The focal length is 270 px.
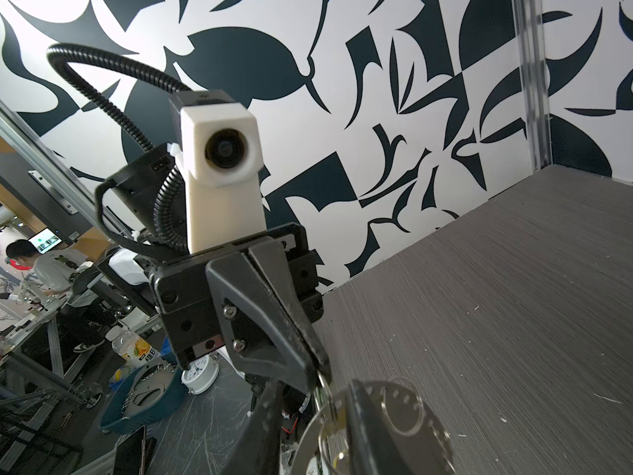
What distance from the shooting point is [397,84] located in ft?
1.993

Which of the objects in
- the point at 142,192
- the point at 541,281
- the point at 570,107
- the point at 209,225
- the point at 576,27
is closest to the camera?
the point at 209,225

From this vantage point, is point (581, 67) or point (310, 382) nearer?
point (310, 382)

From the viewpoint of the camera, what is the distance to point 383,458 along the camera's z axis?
5.7 cm

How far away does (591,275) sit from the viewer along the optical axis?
43.5 cm

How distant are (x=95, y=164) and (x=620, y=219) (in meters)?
1.052

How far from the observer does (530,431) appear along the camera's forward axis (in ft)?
1.094

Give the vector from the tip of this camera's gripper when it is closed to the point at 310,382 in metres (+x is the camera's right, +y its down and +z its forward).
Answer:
(-0.001, 0.001, 0.009)

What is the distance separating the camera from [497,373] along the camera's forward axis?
0.396 metres

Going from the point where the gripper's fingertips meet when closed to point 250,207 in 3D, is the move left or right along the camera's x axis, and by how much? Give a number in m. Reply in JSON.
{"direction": "left", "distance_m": 0.039}

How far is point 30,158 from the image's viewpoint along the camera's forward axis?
558 millimetres

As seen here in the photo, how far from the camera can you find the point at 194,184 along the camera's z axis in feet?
0.456

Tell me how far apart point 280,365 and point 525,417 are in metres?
0.402

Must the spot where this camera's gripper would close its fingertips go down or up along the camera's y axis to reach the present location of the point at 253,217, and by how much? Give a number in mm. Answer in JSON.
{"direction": "up", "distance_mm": 63}

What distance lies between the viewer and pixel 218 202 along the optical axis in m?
0.150

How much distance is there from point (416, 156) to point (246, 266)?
65.3 cm

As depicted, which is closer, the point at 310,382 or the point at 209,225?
the point at 310,382

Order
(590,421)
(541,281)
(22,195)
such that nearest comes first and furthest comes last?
(590,421) → (541,281) → (22,195)

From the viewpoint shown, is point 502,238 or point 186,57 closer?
point 186,57

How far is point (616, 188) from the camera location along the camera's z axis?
532 mm

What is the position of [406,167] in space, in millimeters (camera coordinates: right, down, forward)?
(232, -170, 693)

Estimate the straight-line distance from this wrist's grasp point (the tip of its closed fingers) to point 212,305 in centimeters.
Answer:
8.7

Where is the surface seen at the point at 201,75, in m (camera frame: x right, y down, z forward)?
(-0.236, -0.312, 0.547)

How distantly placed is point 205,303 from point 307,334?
72 mm

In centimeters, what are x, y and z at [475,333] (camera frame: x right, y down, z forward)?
(27.3, 15.6, 45.5)

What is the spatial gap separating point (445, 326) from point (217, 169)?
49.9 cm

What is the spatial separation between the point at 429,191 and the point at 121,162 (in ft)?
2.498
